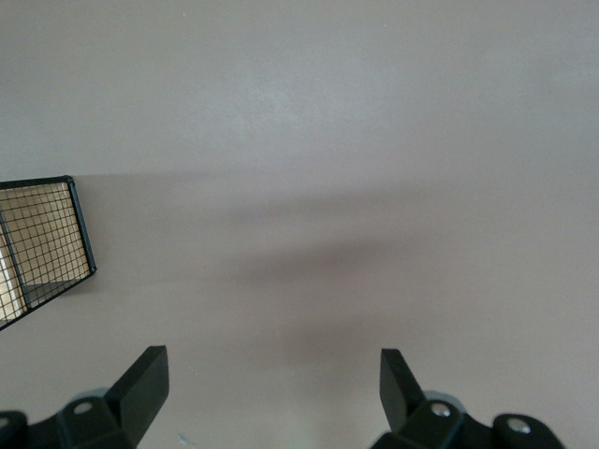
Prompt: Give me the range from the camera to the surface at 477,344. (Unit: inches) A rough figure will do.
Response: 24 inches

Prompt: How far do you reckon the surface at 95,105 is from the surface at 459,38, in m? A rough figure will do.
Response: 0.53 meters

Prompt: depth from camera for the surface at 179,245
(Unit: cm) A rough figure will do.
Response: 57 centimeters

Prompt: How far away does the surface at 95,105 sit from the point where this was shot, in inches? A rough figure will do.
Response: 21 inches

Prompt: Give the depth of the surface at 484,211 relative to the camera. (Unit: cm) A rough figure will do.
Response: 57 centimeters

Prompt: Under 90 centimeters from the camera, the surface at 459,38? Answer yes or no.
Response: yes

